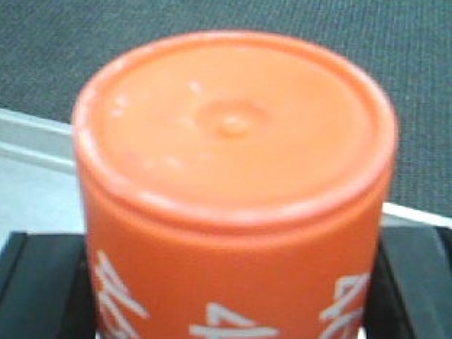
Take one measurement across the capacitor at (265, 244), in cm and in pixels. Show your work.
Actual size ≈ 3.7 cm
Edges: (87, 244), (377, 244)
Size in the image = 377 − 87 = 290 px
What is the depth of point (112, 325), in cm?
9.7
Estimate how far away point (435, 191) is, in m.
0.210
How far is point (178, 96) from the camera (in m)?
0.097
